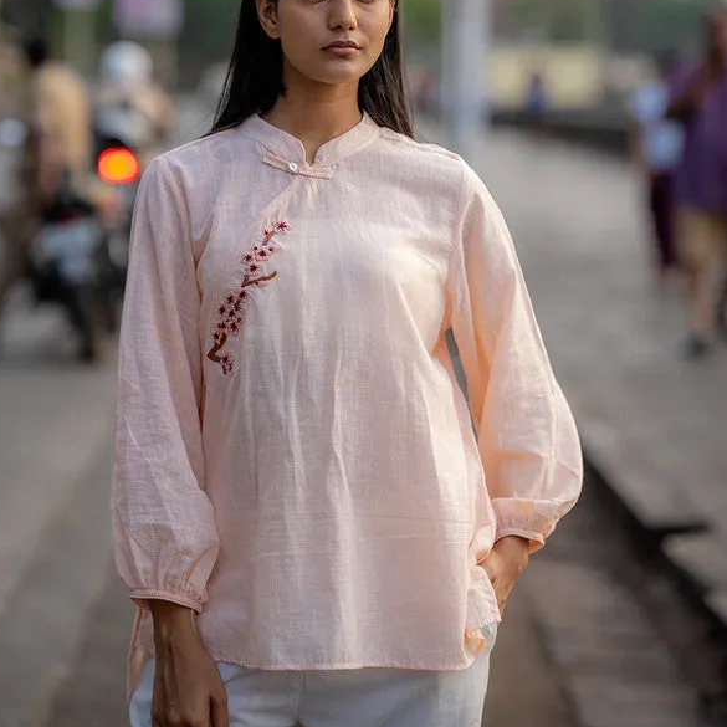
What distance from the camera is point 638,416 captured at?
27.6 feet

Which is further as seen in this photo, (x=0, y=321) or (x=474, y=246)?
(x=0, y=321)

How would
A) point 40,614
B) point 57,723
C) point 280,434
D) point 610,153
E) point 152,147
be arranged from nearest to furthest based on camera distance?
point 280,434
point 57,723
point 40,614
point 152,147
point 610,153

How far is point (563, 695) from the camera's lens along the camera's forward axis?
4778 millimetres

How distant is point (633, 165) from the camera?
3412cm

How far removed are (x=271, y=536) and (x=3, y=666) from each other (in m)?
2.92

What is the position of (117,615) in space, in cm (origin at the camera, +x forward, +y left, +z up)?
(546, 77, -79)

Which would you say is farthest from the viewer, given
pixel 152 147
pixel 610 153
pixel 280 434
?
pixel 610 153

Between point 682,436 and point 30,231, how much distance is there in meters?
4.23

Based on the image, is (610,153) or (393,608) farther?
(610,153)

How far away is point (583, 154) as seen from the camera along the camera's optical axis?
41.7 metres

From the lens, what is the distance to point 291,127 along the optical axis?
224 centimetres

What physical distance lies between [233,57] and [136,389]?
1.57 ft

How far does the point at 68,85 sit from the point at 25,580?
532cm

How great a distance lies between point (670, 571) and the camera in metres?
6.04

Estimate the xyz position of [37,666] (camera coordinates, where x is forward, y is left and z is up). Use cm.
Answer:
(486, 91, -85)

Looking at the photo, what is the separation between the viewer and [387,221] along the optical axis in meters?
2.19

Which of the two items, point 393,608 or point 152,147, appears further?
point 152,147

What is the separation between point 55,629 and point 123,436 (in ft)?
10.4

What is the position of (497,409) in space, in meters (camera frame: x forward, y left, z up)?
(2.29, -0.18, -0.06)

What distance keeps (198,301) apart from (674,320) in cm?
1014

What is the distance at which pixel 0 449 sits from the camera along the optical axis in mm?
7556

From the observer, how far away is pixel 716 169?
10.1 m
